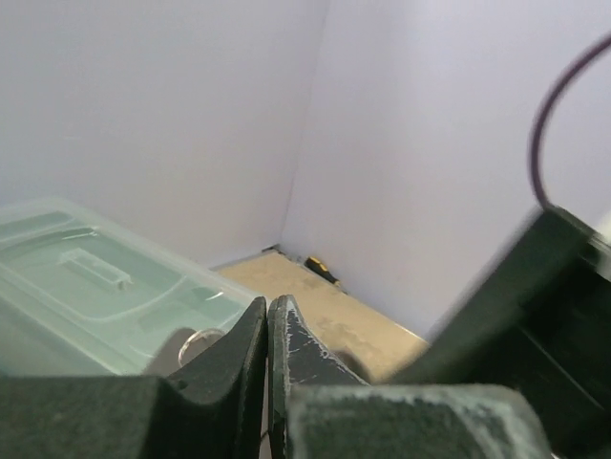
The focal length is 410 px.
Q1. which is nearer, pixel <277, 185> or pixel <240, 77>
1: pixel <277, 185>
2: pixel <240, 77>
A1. 2

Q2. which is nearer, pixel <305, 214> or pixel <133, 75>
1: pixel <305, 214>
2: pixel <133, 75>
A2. 2

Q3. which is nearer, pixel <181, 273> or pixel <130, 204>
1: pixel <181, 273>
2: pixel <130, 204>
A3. 1

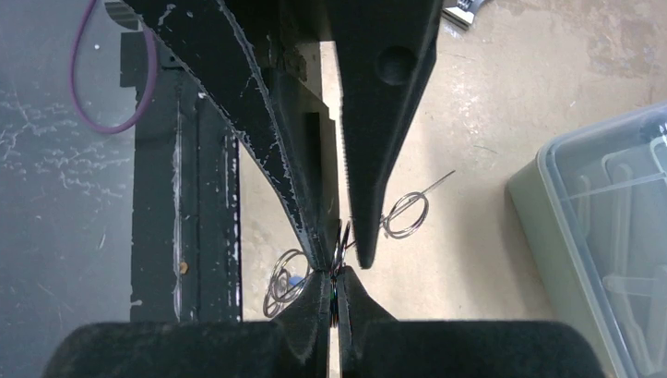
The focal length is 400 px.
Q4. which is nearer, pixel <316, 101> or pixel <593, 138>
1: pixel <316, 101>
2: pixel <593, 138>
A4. 1

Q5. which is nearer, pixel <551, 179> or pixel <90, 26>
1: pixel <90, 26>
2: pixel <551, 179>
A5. 2

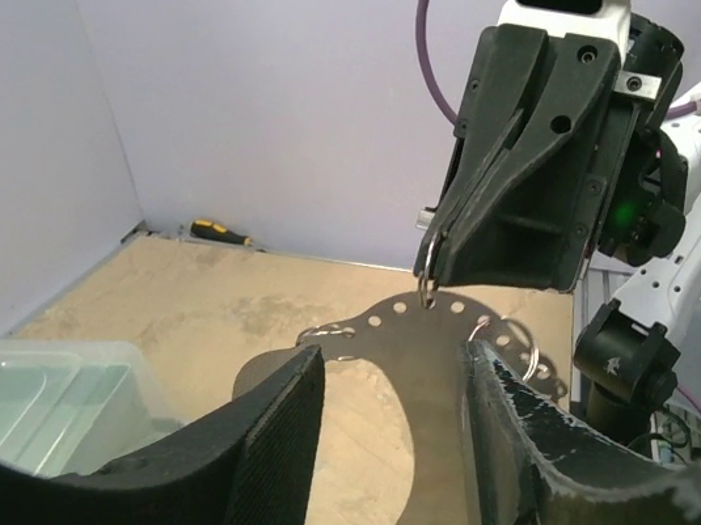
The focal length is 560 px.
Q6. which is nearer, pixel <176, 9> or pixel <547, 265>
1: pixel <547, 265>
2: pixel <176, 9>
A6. 1

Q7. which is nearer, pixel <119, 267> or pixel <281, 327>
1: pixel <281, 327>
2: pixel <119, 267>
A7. 1

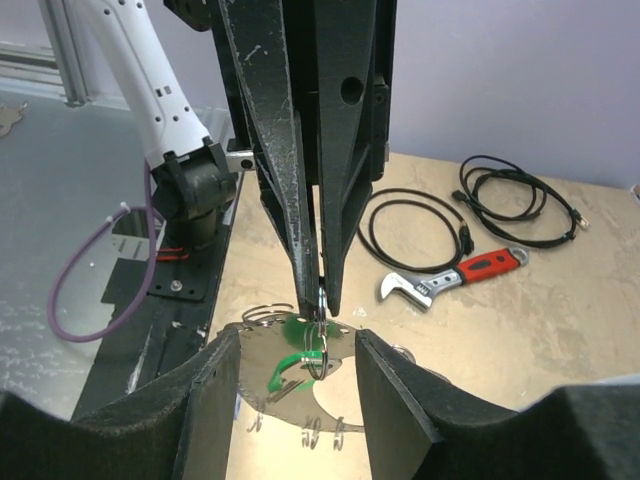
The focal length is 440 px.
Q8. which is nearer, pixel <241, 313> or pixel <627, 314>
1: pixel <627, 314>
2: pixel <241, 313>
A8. 2

